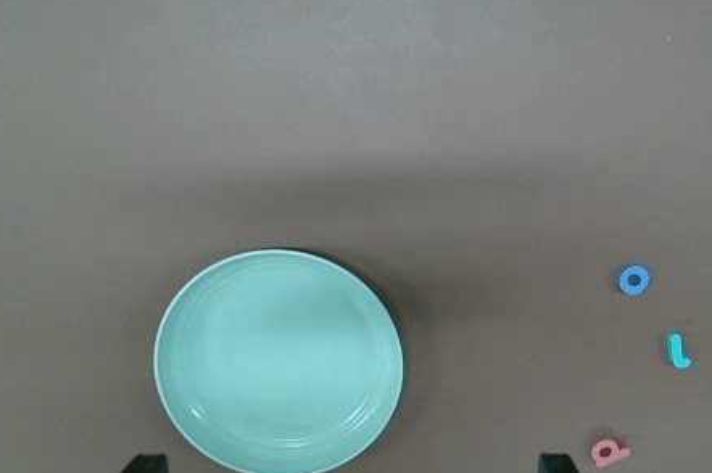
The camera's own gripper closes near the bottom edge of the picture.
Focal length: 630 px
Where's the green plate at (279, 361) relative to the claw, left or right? Left
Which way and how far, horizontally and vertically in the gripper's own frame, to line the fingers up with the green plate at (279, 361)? 8.6 centimeters left and 7.5 centimeters down
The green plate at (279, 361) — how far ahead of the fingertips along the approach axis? 34.6 centimeters
